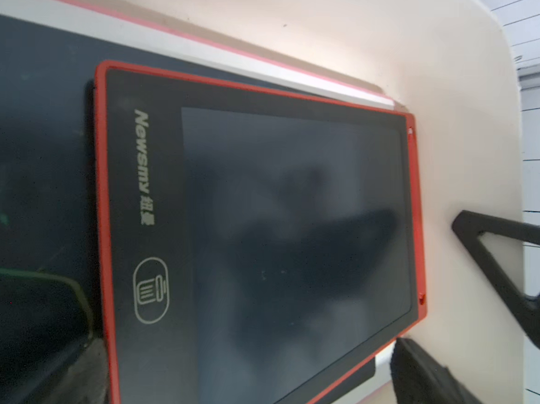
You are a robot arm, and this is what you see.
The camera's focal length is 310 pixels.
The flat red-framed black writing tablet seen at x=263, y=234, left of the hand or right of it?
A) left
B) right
B) right
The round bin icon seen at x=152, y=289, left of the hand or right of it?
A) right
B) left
B) left
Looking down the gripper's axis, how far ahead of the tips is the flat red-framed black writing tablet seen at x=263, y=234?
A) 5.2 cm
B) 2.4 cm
A) 5.2 cm
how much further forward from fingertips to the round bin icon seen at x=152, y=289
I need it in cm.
1.8 cm
